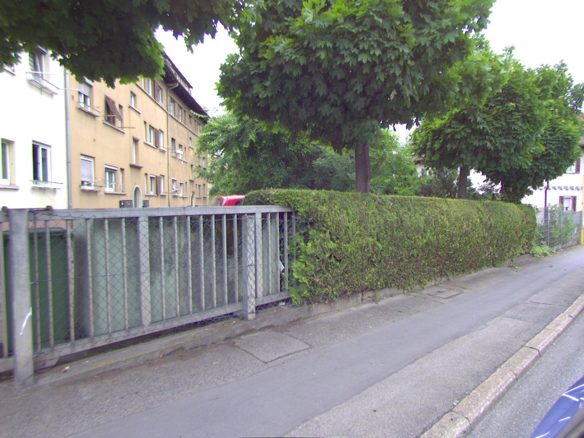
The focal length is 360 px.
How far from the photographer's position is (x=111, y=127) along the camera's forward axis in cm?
1620

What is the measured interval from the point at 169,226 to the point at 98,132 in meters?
13.9

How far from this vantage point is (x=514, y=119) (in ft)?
25.5

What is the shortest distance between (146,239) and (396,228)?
3.77 m

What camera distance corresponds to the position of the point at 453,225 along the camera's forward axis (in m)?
7.06

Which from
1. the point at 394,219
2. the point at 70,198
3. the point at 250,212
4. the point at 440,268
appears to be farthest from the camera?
the point at 70,198

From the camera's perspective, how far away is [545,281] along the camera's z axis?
7.65m

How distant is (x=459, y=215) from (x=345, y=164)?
620 cm

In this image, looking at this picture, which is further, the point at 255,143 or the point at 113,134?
the point at 113,134

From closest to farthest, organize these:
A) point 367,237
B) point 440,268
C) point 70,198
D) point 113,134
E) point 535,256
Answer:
point 367,237
point 440,268
point 535,256
point 70,198
point 113,134

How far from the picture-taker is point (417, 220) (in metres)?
6.12

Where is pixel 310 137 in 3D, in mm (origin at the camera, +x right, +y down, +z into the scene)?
(291, -1281, 5904)

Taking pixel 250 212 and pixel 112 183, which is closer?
pixel 250 212

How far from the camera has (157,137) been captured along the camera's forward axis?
2318cm

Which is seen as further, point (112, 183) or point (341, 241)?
point (112, 183)

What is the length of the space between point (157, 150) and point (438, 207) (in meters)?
20.6

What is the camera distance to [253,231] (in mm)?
3880

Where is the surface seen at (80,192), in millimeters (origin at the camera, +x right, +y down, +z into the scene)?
(-7908, -948, 13340)

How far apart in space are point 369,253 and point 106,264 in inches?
134

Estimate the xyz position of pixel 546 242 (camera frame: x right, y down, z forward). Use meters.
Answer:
(9.08, 0.82, 13.18)

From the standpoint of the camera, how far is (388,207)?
18.5 feet

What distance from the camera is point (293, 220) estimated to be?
4.40 m

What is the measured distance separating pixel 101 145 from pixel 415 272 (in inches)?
555
